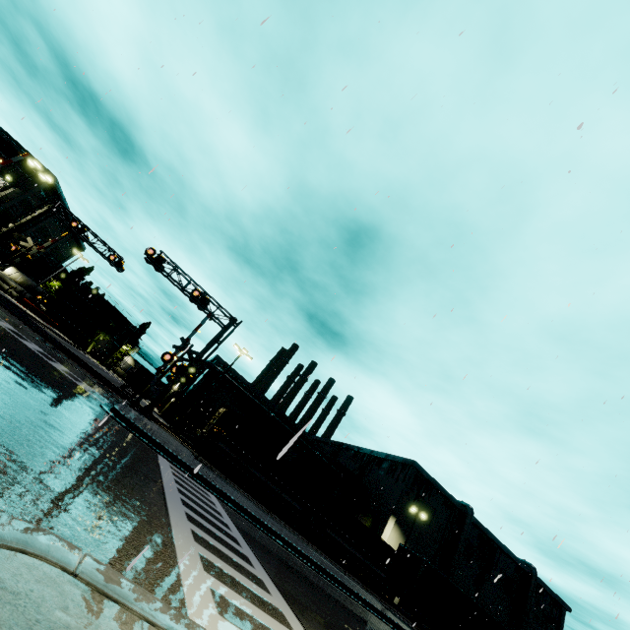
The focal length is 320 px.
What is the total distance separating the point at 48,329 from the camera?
44.3 m

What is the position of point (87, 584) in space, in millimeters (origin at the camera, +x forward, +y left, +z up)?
(1979, 1431, -1691)

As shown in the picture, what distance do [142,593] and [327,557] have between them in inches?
1119

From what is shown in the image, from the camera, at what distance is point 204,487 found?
12273 mm

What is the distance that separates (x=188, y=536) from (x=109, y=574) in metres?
3.89

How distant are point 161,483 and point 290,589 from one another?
12.9ft

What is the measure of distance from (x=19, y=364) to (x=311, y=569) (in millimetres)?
13393

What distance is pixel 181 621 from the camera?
231 centimetres

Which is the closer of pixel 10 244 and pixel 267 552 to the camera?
pixel 267 552

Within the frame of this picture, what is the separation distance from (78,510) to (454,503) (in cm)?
5531

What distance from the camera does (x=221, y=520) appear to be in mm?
9039

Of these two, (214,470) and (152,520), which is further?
(214,470)

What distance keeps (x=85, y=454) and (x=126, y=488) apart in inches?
37.2

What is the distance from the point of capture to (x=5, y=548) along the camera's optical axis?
69.4 inches

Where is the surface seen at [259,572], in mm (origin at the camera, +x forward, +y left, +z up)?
(6742, 1190, -5510)

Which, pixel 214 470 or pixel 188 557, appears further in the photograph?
pixel 214 470

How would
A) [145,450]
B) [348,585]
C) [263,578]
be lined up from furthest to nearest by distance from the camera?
[348,585], [145,450], [263,578]

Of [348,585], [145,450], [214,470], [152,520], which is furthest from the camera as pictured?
[214,470]

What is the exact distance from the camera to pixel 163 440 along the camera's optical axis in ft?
48.2

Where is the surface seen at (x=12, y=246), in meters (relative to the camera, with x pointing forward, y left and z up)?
(27.09, 26.04, 5.88)

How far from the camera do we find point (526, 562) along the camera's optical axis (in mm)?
51719

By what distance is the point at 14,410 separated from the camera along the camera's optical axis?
4867mm

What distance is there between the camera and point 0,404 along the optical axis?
4.71m
